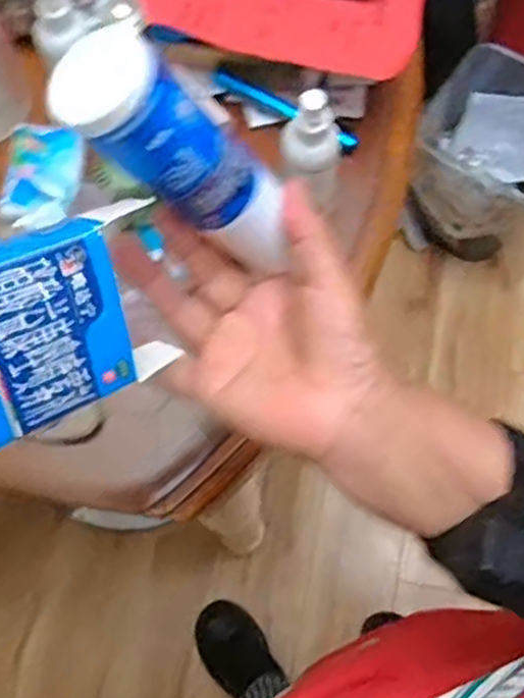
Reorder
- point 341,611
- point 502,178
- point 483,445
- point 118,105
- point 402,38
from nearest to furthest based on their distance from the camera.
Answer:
point 118,105, point 483,445, point 402,38, point 341,611, point 502,178

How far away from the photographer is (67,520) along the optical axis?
1.195m

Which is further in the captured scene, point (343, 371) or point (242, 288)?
point (242, 288)

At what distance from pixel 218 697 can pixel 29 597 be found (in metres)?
0.329

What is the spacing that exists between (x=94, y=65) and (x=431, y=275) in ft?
3.801

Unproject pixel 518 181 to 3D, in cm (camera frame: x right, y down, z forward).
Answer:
(44.1, -28.7, 128.2)

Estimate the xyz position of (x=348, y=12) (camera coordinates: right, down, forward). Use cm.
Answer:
(6.4, -24.8, 56.0)

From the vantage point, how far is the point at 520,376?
1.322m

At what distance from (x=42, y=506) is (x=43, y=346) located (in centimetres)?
98.6

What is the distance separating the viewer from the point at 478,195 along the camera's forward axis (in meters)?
1.149

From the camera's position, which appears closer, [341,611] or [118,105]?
[118,105]

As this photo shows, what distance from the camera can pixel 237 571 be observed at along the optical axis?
1195mm

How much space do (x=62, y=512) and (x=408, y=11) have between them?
90.8 centimetres

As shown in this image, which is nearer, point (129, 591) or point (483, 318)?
point (129, 591)

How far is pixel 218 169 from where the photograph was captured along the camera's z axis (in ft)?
1.012

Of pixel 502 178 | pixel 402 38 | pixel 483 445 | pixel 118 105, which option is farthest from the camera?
pixel 502 178

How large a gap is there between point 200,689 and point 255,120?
910 mm

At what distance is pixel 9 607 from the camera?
1.167 m

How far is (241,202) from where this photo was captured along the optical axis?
331mm

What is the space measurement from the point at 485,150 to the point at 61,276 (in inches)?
44.87

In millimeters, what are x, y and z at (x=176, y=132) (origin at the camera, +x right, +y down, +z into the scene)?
(-31, -81, 287)

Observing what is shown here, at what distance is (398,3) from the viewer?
56.5 cm

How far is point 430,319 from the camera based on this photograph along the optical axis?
1.364 m
